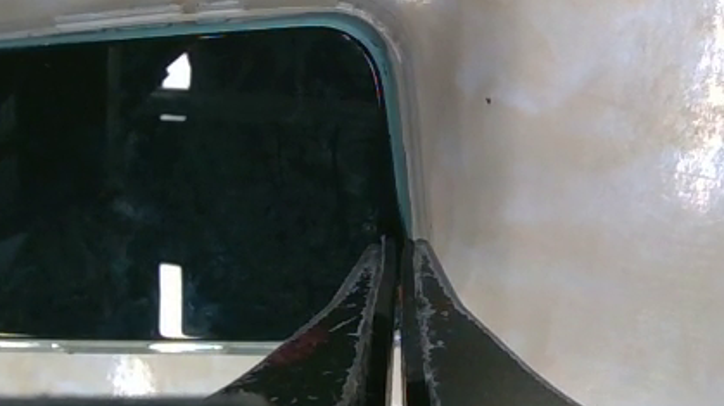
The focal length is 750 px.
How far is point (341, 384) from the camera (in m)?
0.079
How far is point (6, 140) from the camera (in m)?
0.162
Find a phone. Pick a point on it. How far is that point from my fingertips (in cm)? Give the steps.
Where the fingertips would meet: at (397, 256), depth ≈ 14.9 cm
Phone: at (128, 173), depth ≈ 16.0 cm
Ahead = object depth - fingertip depth = 16.0 - 14.9 = 1.1 cm
Right of the fingertips ≈ -5.8 cm
Down from the fingertips ≈ -1.6 cm
Distance = sqrt(ahead^2 + right^2 + down^2) = sqrt(1.1^2 + (-5.8)^2 + (-1.6)^2) = 6.1 cm
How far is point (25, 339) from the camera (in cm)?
18.0
